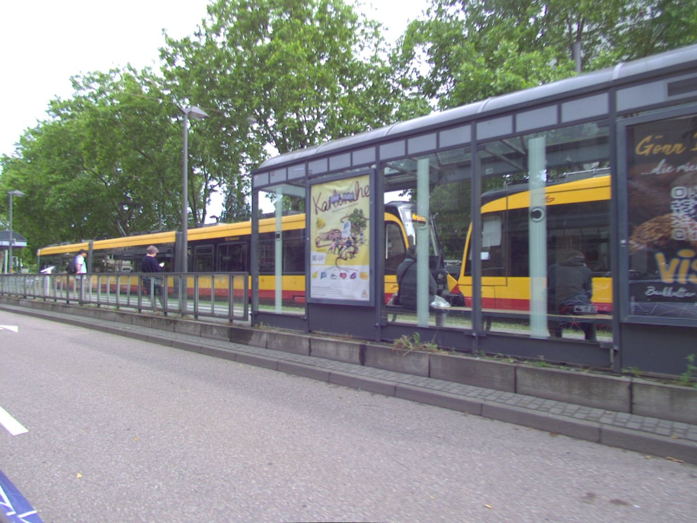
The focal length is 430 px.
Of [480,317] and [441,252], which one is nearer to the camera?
[480,317]

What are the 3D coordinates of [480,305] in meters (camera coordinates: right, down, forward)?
(1.51, 0.48, 5.00)

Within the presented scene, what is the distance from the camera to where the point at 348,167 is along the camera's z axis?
6339mm

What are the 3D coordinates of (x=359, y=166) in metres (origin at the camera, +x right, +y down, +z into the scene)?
(0.15, -1.30, 6.09)

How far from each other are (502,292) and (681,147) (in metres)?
6.95

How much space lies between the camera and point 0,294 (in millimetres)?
18908

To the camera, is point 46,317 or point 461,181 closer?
point 461,181

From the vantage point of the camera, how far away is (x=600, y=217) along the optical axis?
929 centimetres

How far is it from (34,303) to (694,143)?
18.9 m

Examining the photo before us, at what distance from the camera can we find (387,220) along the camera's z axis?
613 cm

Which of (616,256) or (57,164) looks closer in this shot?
(616,256)

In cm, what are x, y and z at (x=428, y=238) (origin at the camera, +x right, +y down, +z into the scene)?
(100, -28, 544)

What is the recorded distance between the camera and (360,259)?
6084 mm

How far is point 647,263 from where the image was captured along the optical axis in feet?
13.2

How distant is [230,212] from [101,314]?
4425cm

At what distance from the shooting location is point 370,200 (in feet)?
19.6

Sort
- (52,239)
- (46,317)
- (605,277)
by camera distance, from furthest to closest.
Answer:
(52,239) > (46,317) > (605,277)

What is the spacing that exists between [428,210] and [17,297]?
60.8 ft

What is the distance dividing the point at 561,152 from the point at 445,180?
1.77m

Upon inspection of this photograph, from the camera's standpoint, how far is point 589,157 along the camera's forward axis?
591 cm

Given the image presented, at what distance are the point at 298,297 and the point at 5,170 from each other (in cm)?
5277

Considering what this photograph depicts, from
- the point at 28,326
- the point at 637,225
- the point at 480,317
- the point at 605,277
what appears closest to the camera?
the point at 637,225

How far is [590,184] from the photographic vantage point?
9.45 m
